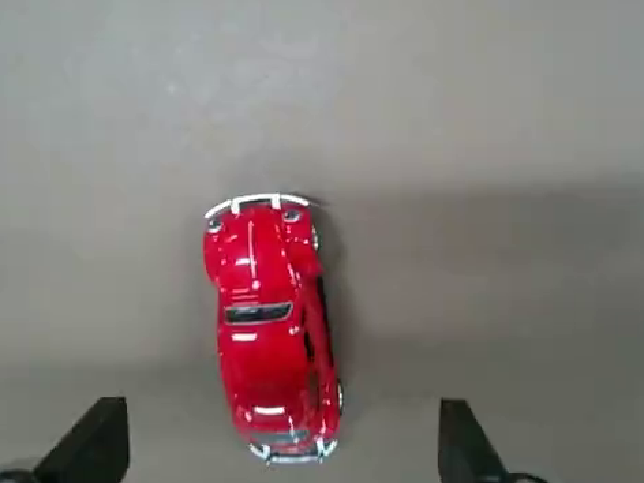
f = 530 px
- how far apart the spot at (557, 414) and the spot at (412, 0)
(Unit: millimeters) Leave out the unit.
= 180
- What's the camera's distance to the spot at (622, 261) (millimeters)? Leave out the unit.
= 211
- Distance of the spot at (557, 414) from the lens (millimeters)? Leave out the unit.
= 226
